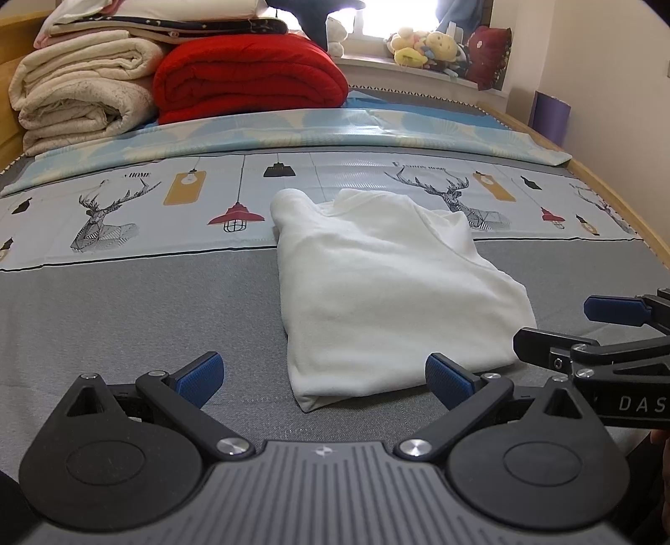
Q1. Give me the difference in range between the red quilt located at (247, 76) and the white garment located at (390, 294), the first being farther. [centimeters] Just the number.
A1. 41.9

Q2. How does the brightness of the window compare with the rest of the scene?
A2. The window is much brighter and looks washed out, while the rest of the scene is evenly lit.

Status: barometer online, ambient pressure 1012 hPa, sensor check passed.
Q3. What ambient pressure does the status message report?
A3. The reported ambient pressure is 1012 hPa.

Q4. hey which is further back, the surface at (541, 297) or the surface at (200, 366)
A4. surface at (541, 297)

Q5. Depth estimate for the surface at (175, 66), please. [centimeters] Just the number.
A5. 60.7

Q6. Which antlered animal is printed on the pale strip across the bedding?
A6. Deer

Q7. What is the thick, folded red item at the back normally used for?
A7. It is normally used to keep someone warm in bed.

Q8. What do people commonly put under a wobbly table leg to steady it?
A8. A folded piece of paper

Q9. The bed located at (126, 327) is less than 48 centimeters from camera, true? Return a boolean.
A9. True

